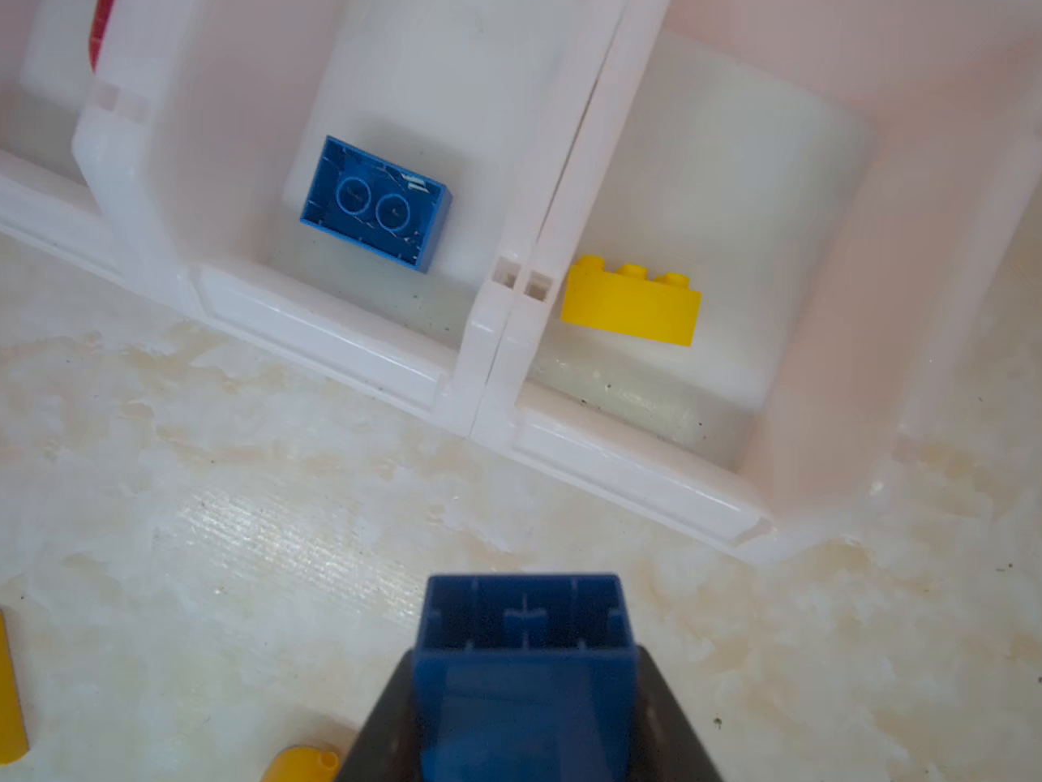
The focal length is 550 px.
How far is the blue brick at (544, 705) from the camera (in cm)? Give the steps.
Real size: about 3.1 cm
Opposite edges: (418, 705), (632, 705)
Size in the image = 632 - 418 = 214 px
Distance = focal length * real size / size in the image = 550 * 3.1 / 214 = 8.0 cm
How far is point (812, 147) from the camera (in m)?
0.22
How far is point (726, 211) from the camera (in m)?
0.22
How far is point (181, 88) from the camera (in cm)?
15.5
